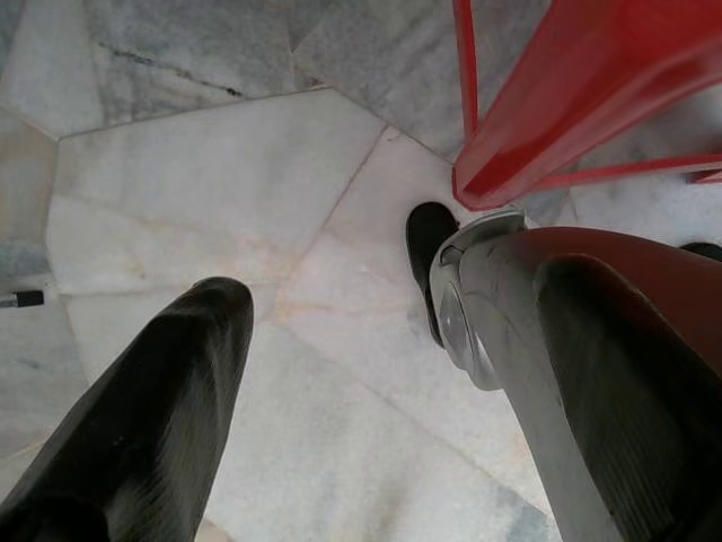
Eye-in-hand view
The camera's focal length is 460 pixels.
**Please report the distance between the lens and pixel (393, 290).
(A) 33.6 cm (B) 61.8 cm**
B

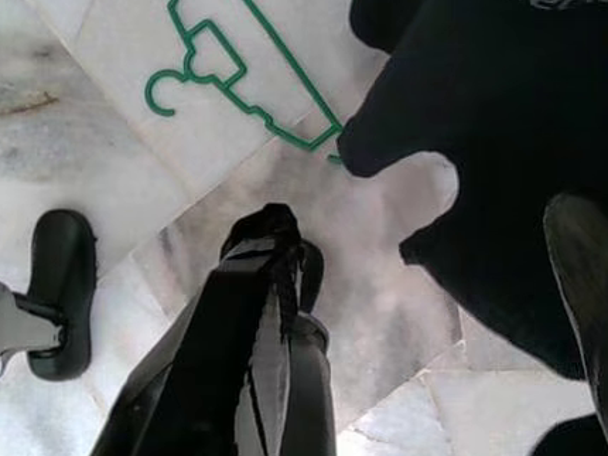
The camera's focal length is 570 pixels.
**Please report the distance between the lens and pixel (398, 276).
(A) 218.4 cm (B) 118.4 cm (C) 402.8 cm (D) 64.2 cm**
D

